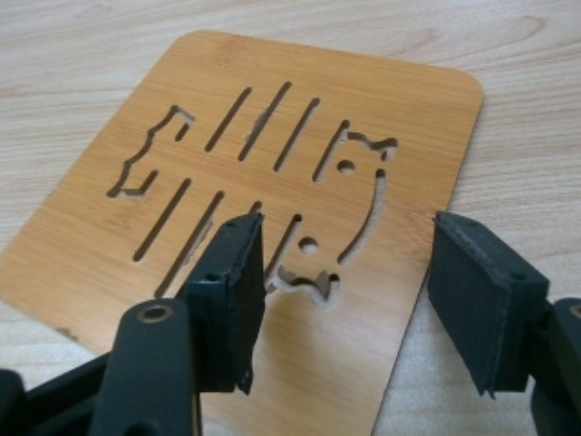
[INFO] the worktop at (567, 171) or the spot at (115, 233) farther away: spot at (115, 233)
[INFO] the flat wooden mat at (240, 171) depth estimate (inches): 5.7
[INFO] camera distance the spot at (572, 213) minus the spot at (247, 322) (inches): 1.2
[INFO] which farther the spot at (367, 293) vs the spot at (413, 57): spot at (413, 57)
[INFO] the spot at (520, 171) distance from viewpoint (inches): 4.8
[INFO] viewer distance to the spot at (387, 353) (inches): 4.1
